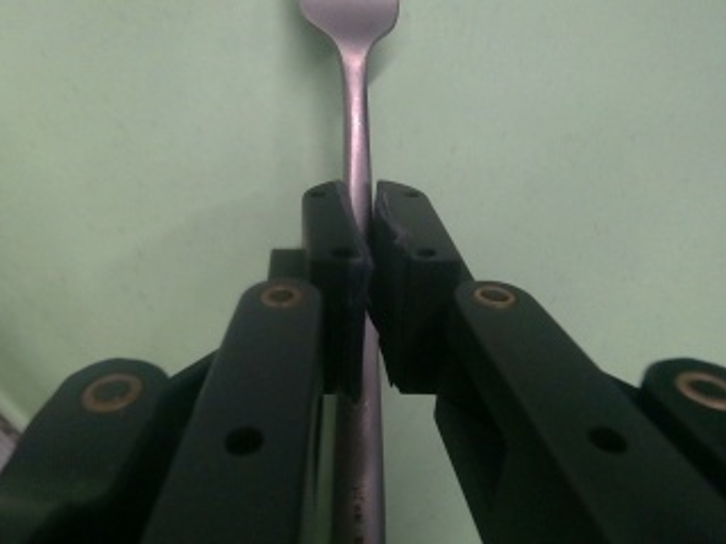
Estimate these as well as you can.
What's the distance from my viewpoint to the slim silver metal fork at (357,103), in millimetres?
109 mm
What's the distance from my viewpoint to the point at (427,336), in millimetres?
85 mm
What's the distance from my viewpoint to the point at (631,361), in millimetres?
144 mm
What's the distance from my viewpoint to the point at (620,332), in millimetres?
144 mm
What's the distance from my viewpoint to the point at (69,132), in millimetres?
106 mm
What's the distance from my viewpoint to the point at (66,46), in millimetres?
107 mm
